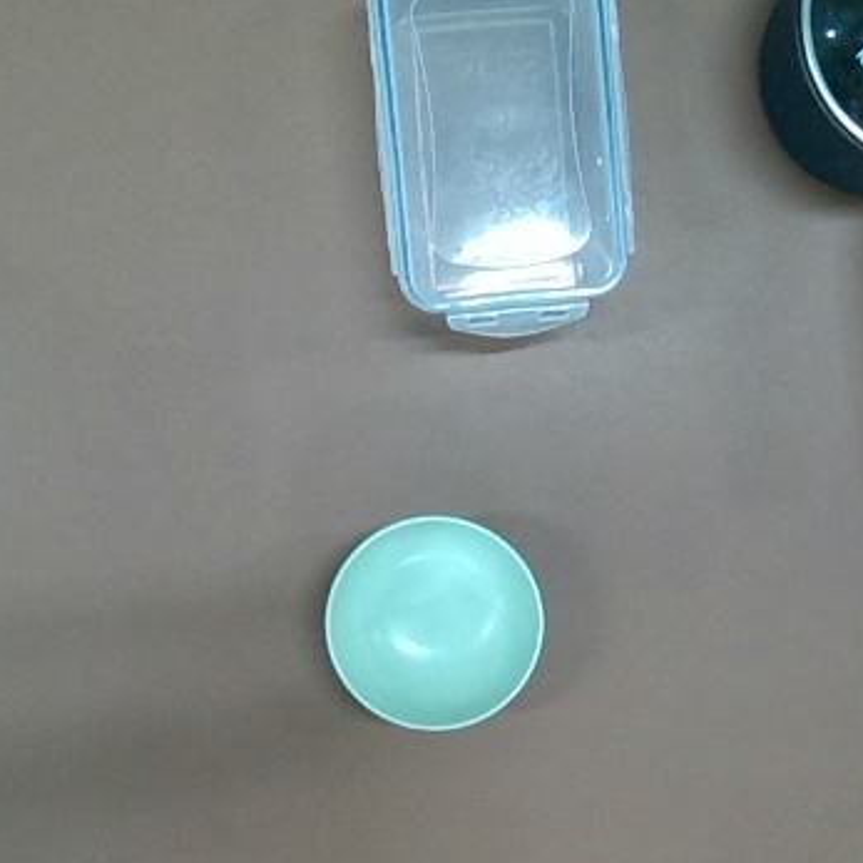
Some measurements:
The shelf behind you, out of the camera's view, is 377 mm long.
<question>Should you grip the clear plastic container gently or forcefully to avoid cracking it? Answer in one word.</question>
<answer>Gently</answer>
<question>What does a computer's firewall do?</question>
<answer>A firewall monitors network traffic and blocks connections that its security rules don't allow.</answer>
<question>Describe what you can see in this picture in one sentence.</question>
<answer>A mint green bowl and a clear plastic container with a blue seal sit on a plain brownish-grey surface, with part of a dark round object at the upper right.</answer>
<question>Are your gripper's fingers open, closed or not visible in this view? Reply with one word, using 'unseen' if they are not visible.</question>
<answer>Unseen</answer>
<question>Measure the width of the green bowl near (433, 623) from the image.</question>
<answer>Around 14.1 cm.</answer>
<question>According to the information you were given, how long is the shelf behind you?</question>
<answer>The shelf behind me is 377 mm long.</answer>
